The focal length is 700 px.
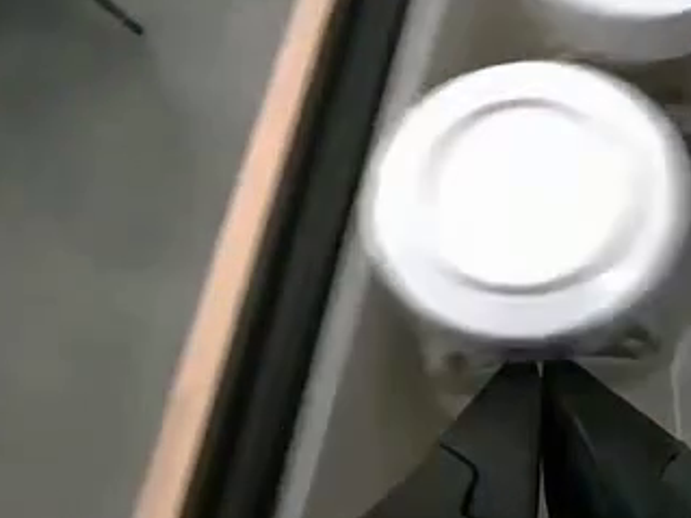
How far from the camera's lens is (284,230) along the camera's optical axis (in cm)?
22.4

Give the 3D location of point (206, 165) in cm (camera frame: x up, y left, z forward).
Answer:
(16.3, 23.5, 130.2)

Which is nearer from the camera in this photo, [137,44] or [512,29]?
[512,29]

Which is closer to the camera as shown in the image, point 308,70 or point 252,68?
point 308,70

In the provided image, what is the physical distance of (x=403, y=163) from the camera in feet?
0.329

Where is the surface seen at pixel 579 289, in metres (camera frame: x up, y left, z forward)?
(-0.004, -0.031, 0.089)

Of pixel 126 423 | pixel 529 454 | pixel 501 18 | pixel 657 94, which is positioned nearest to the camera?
pixel 529 454

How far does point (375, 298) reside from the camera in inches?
8.32

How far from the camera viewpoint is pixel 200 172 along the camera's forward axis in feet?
4.275

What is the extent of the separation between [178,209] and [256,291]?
111.2 cm

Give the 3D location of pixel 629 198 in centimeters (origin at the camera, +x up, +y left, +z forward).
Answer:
(0.8, -3.8, 8.9)

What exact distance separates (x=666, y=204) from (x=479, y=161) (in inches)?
1.04

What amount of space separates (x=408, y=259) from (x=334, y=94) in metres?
0.145

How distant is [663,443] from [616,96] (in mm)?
49

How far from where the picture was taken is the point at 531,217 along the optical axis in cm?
9.3

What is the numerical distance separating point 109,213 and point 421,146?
4.310 ft

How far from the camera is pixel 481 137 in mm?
99

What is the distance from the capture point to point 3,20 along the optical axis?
1568 millimetres

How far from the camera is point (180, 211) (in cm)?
129.4

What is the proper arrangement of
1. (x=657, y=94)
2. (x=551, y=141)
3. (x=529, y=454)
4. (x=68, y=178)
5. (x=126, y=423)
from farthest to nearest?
(x=68, y=178)
(x=126, y=423)
(x=657, y=94)
(x=551, y=141)
(x=529, y=454)

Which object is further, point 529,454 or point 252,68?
point 252,68

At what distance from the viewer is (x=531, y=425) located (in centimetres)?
7.7

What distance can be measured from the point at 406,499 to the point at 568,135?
0.057m
